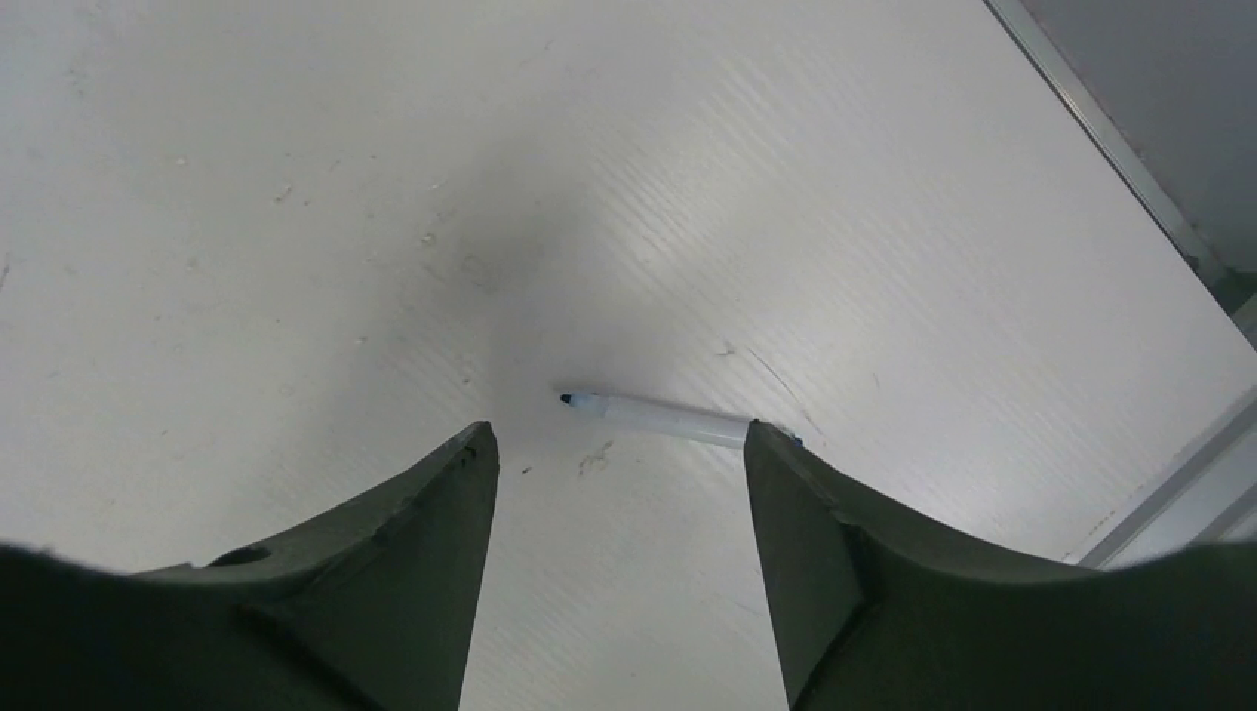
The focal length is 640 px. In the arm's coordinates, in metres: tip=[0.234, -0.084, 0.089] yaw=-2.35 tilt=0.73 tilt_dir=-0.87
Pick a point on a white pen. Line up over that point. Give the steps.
White pen: pixel (673, 421)
Going straight down, the gripper lands at: (608, 377)
Gap right in the image ≈ 0.023 m
Gap up in the image ≈ -0.016 m
Image right, in the arm's axes = (cos(yaw), sin(yaw)) = (cos(-2.35), sin(-2.35)) = (-0.703, -0.711)
Image up, in the arm's axes = (-sin(yaw), cos(yaw)) = (0.711, -0.703)
Move = gap right × image right + gap up × image up = 0.023 × (-0.703, -0.711) + (-0.016) × (0.711, -0.703) = (-0.028, -0.005) m
Target = tip + move = (0.234, -0.084) + (-0.028, -0.005) = (0.206, -0.089) m
Distance to move = √((-0.028)² + (-0.005)²) = 0.028 m
Lined up to begin with (within 0.02 m)? 0.028 ≥ 0.02, so no
